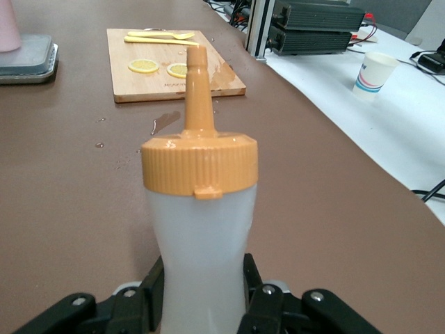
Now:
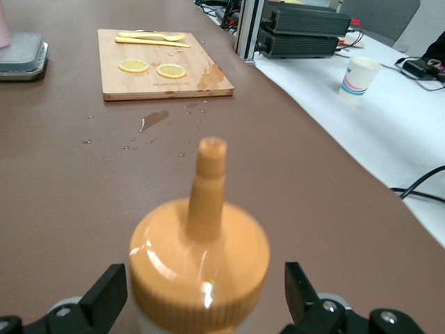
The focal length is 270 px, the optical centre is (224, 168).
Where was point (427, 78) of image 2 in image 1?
[443, 72]
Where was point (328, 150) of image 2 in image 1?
[345, 151]
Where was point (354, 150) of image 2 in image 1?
[371, 150]
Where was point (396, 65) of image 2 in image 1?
[411, 59]
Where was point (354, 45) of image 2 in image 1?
[368, 40]
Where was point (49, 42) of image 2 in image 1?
[59, 43]
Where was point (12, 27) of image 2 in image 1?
[22, 29]
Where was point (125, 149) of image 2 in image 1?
[138, 153]
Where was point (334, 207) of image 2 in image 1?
[354, 210]
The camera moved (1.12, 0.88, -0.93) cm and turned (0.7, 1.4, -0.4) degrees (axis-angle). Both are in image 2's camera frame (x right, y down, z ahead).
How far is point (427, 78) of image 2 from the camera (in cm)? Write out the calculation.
In image 1: (443, 72)
Lens distortion: small
With the camera's turn undone = (443, 72) rotated by (-0.7, -1.4, 0.4) degrees = (432, 79)
Parallax in x = 432 - 427 = 5 px, too small to triangulate
Depth by eye ~ 82.1 cm
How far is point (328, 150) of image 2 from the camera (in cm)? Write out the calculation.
In image 1: (345, 151)
Lens distortion: small
With the camera's turn undone = (345, 151) rotated by (-0.7, -1.4, 0.4) degrees = (337, 155)
Parallax in x = 337 - 328 = 9 px, too small to triangulate
Depth by eye ~ 44.5 cm
